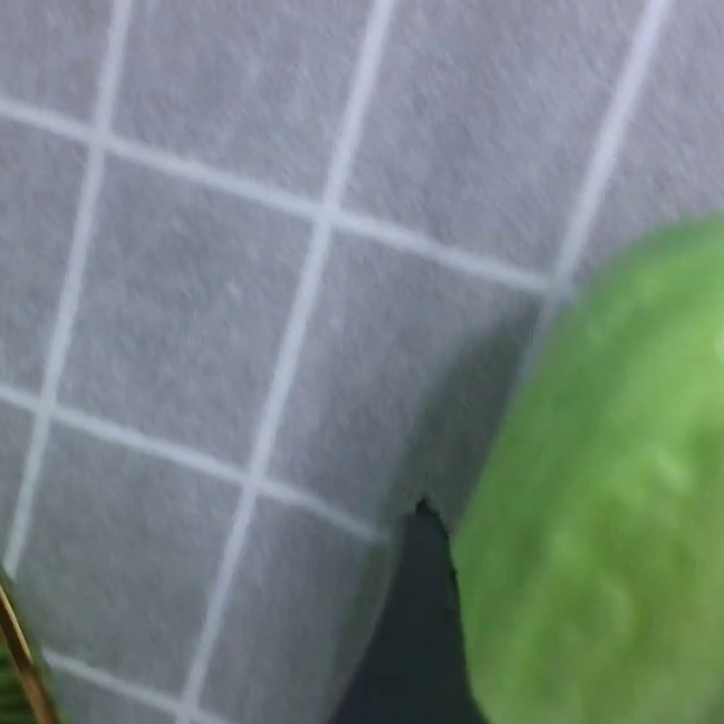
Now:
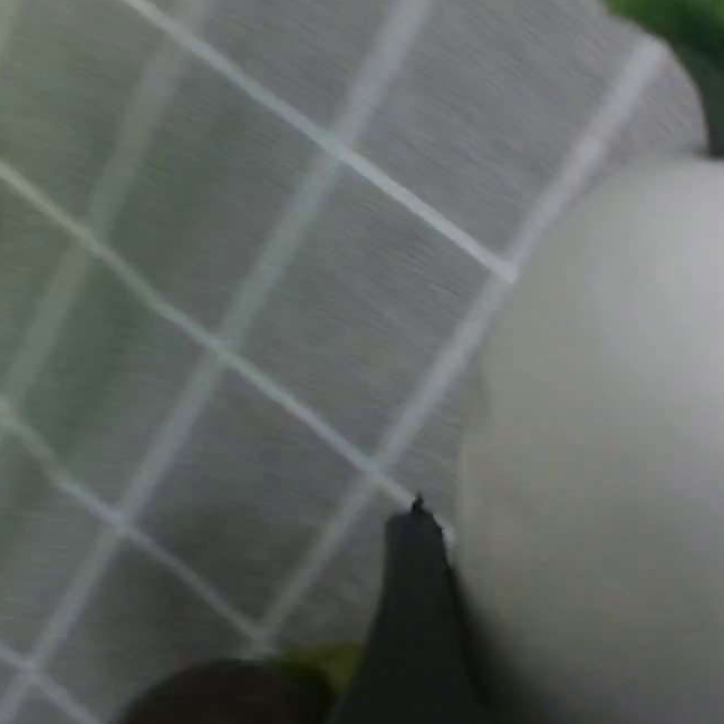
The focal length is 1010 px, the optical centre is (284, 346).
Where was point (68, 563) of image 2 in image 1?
out of view
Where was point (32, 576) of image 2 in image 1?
out of view
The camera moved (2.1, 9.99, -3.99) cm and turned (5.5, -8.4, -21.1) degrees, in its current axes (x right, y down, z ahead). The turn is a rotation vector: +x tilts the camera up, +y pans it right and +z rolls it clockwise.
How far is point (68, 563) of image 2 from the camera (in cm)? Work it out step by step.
Match in image 1: out of view, so can't triangulate
Estimated depth ≈ 23.9 cm
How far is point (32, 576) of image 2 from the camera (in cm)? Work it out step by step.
Match in image 1: out of view, so can't triangulate
Estimated depth ≈ 24.3 cm
